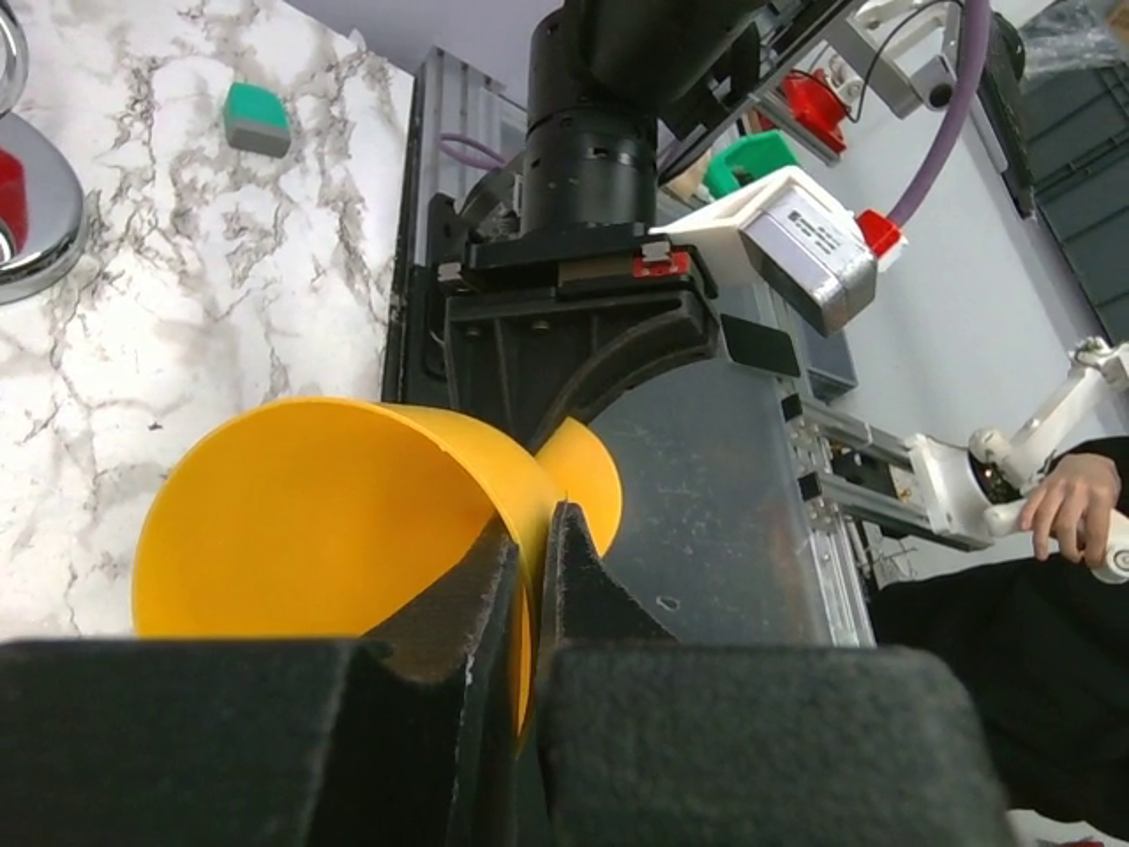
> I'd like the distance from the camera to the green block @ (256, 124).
about 53.0 centimeters
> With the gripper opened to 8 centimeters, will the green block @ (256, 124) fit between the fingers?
yes
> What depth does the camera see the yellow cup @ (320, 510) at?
about 17.5 centimeters
